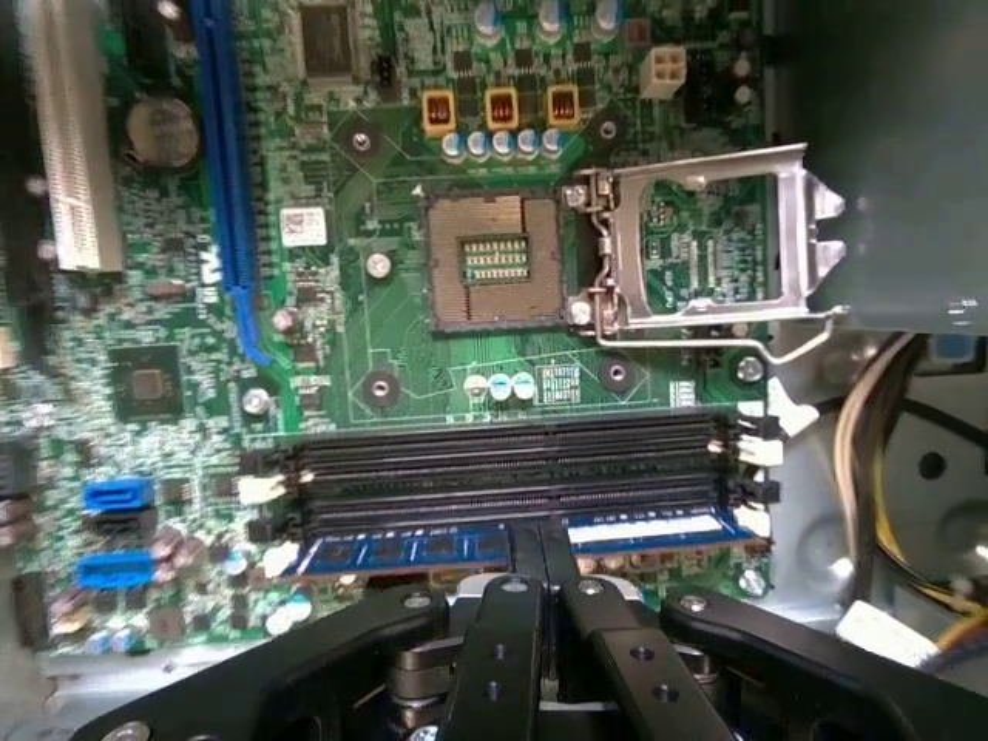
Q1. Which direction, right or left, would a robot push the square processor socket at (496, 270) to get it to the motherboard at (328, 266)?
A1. Left.

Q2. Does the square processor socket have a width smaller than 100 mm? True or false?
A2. True.

